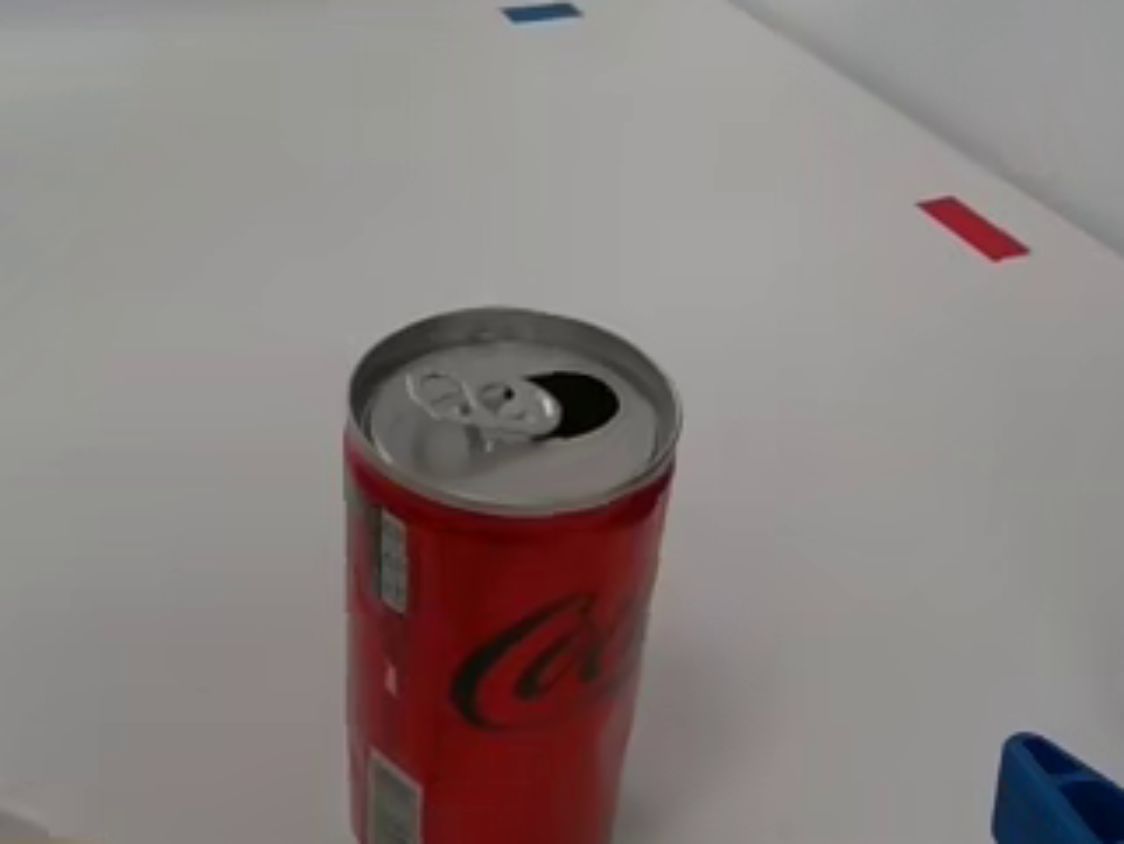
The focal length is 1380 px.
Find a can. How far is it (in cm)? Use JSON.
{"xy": [505, 523], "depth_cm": 19.6}
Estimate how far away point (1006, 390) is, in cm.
40.9
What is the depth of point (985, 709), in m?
0.305
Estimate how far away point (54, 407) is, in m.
0.379
